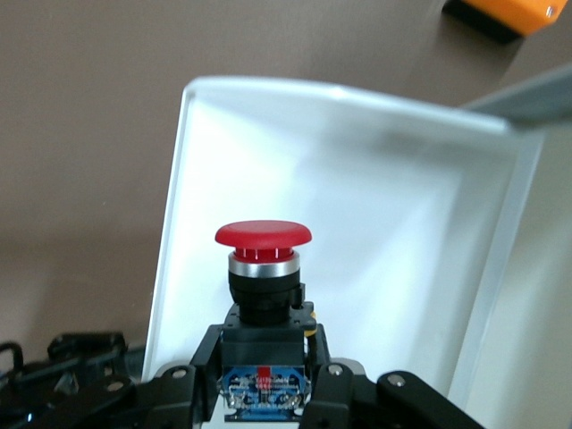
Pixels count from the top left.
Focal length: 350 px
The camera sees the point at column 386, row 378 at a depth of 11.0 cm.
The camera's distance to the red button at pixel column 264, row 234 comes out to 13.7 cm.
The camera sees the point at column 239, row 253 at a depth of 14.2 cm.
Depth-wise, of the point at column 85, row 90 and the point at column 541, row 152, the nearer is the point at column 541, row 152.
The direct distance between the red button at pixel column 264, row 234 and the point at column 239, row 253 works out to 1.4 cm.
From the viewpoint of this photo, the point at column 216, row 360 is 13.7 cm away.
